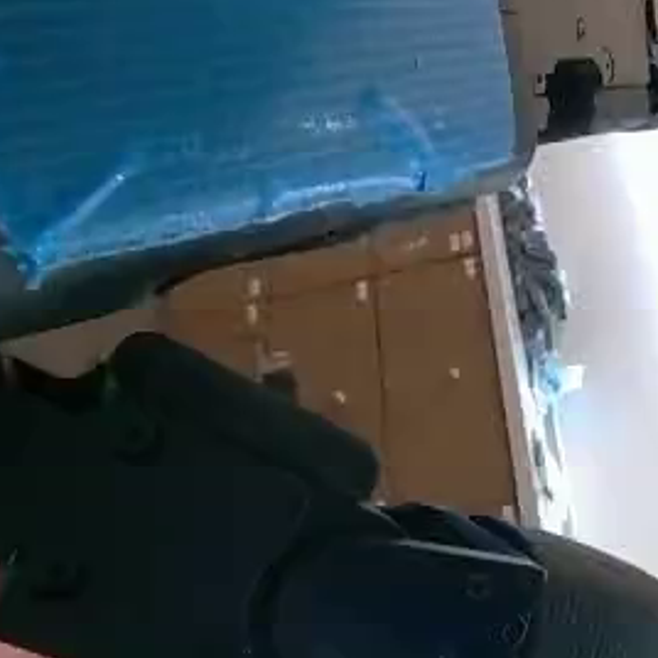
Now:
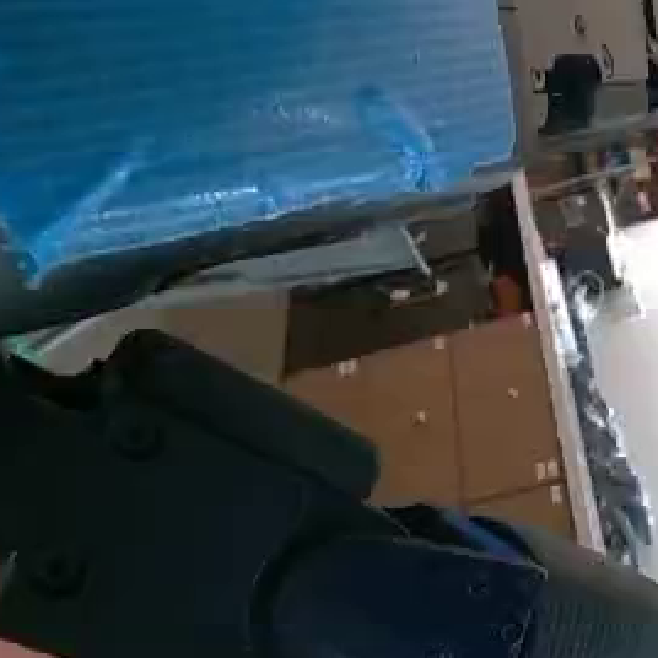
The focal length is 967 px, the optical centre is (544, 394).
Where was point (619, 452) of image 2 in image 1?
[537, 226]
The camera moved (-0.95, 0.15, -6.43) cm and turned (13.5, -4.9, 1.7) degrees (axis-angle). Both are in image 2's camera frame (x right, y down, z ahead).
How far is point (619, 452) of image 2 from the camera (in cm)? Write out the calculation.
Same point in image 1: (537, 226)
Lens distortion: small
Corrected for the turn = (537, 226) rotated by (-13.5, 4.9, -1.7) degrees = (618, 455)
Parallax in y = 455 − 452 = 3 px, too small to triangulate
Estimated depth ≈ 267.2 cm
